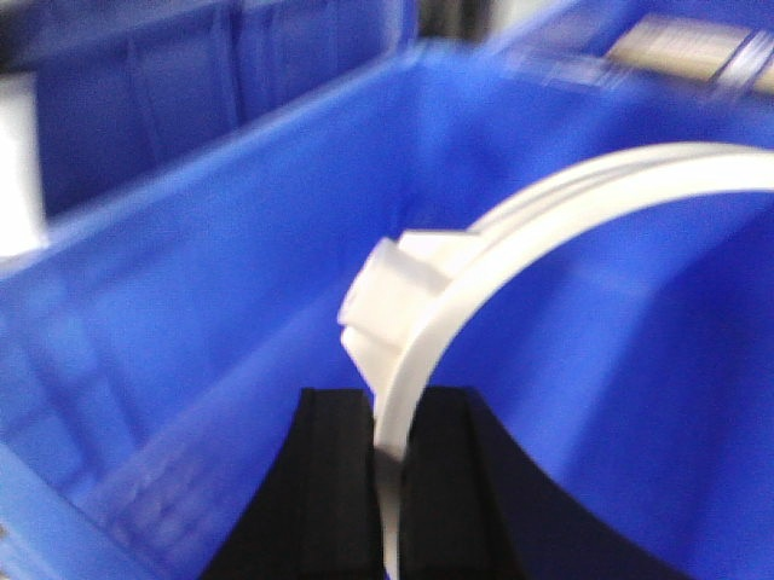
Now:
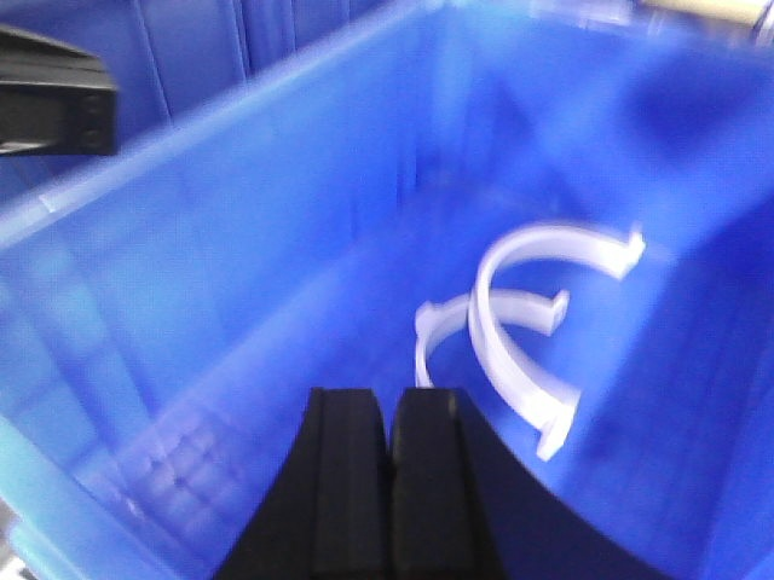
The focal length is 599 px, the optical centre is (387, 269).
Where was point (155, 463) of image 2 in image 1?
[140, 493]
